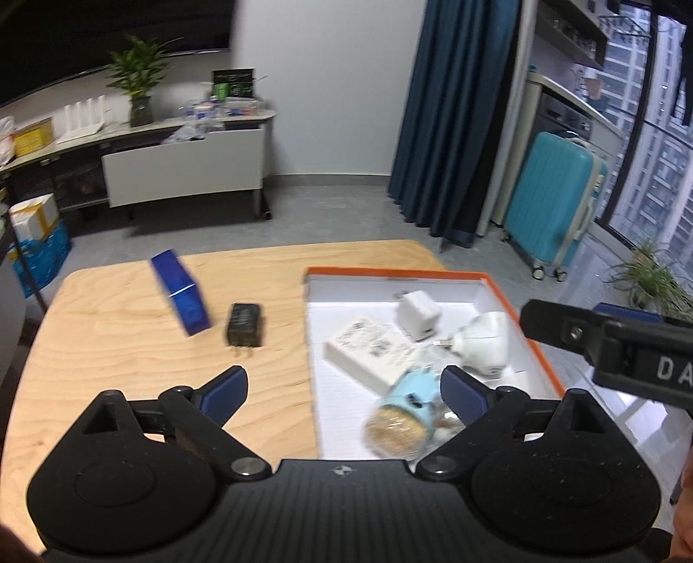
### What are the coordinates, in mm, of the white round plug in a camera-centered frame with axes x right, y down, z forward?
(137, 45, 293)

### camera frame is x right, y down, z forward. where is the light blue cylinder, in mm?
(43, 86, 227)

